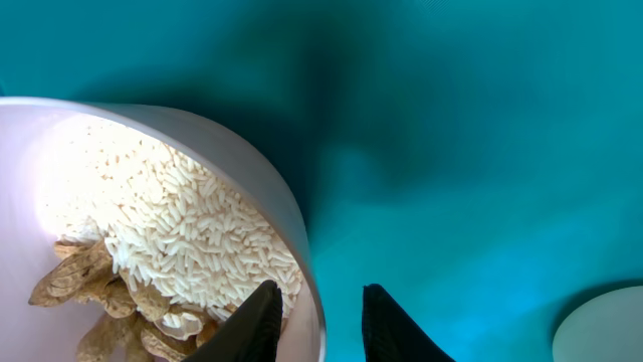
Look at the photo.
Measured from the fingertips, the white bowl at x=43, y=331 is 105 mm away.
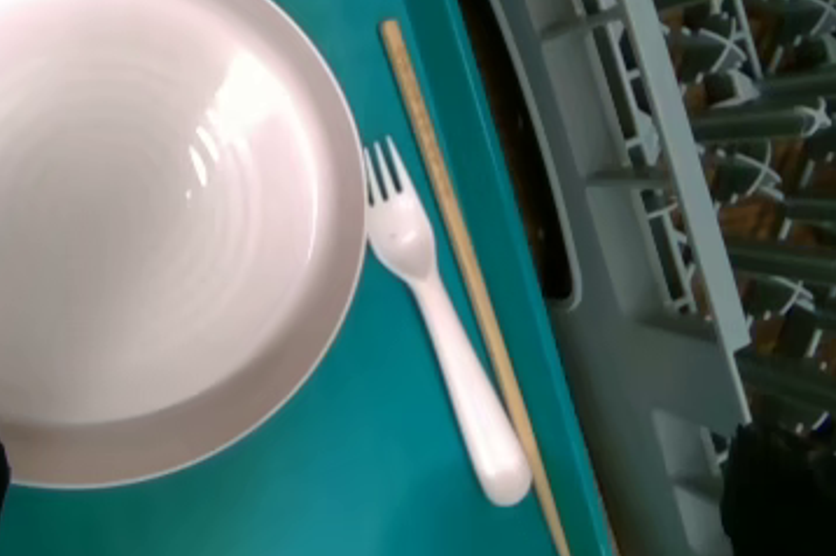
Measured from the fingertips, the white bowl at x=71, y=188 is 201 mm away.
